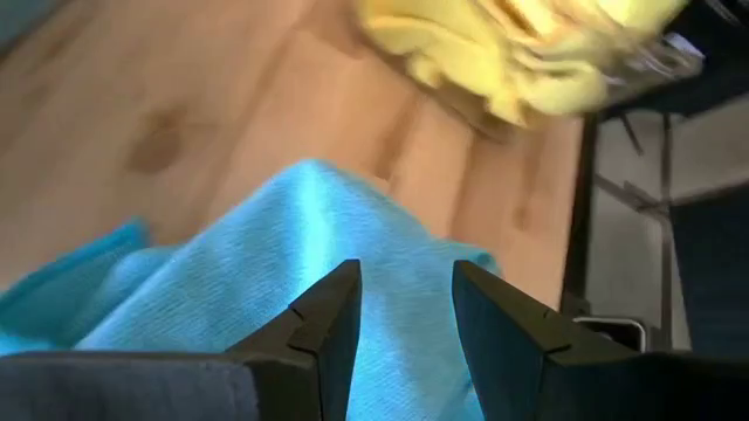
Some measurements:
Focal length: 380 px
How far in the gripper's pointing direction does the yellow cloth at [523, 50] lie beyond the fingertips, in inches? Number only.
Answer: 4.5
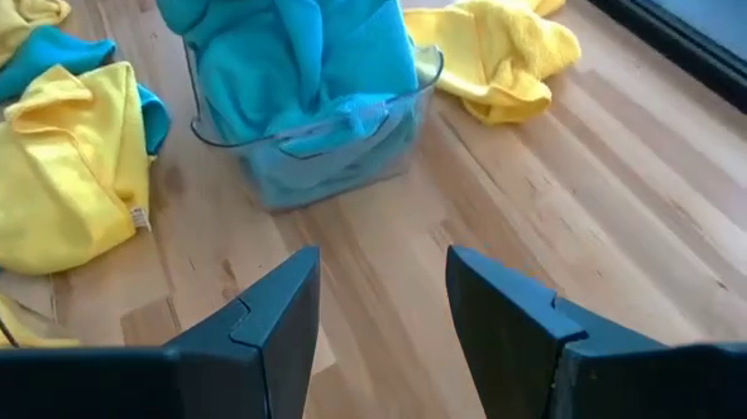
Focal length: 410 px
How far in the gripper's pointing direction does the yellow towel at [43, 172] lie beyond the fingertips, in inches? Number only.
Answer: 8.4
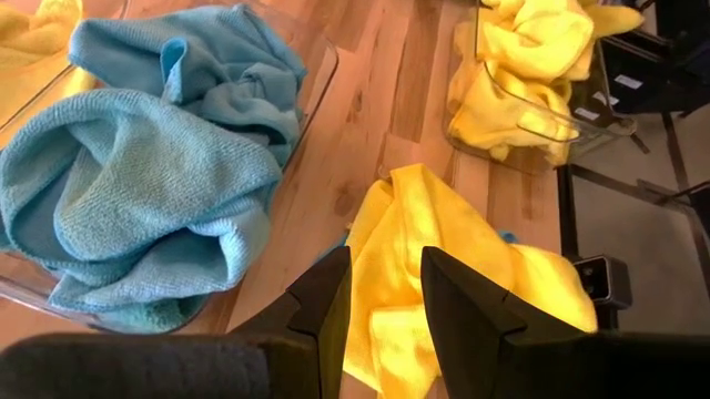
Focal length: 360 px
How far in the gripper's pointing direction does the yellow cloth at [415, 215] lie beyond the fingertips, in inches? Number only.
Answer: 8.2
